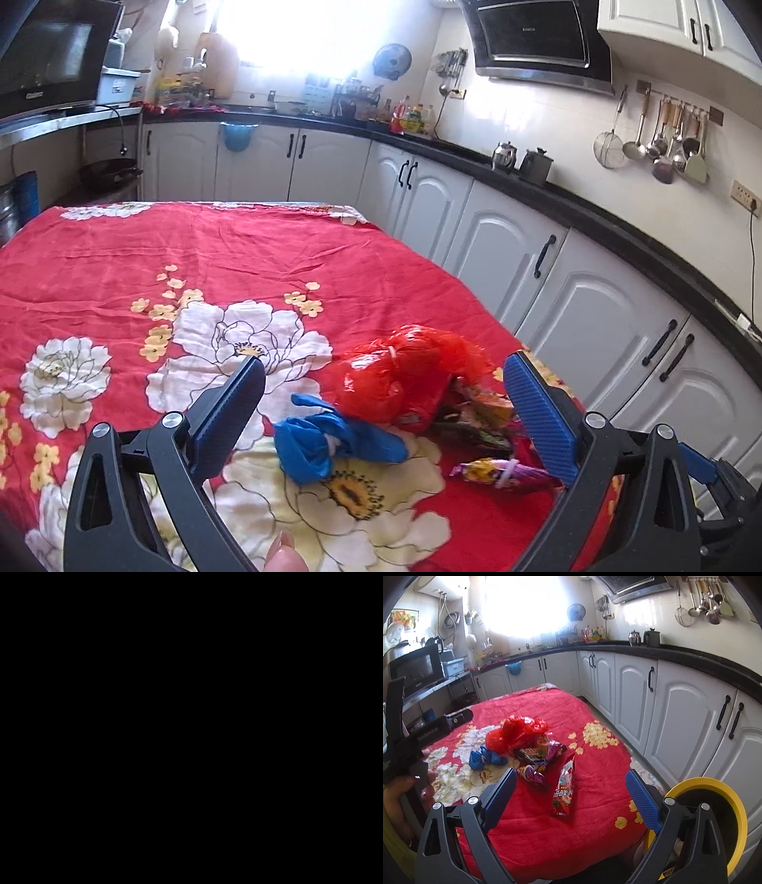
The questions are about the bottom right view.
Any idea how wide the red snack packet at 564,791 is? 2cm
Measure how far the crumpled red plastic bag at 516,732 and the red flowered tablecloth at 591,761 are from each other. 16cm
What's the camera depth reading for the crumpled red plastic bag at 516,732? 29cm
